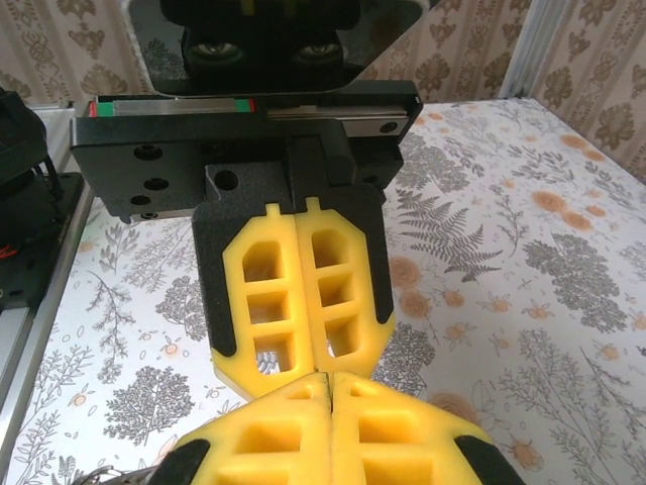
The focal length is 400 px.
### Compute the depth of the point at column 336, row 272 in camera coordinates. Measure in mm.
The point at column 336, row 272 sits about 107mm away.

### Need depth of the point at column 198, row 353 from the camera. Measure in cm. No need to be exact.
Somewhere near 33cm.

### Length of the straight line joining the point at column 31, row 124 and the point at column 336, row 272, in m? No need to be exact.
roughly 0.37m

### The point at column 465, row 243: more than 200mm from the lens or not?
Yes.

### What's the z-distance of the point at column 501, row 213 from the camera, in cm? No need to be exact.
Roughly 47cm.

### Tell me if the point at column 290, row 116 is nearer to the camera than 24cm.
Yes.

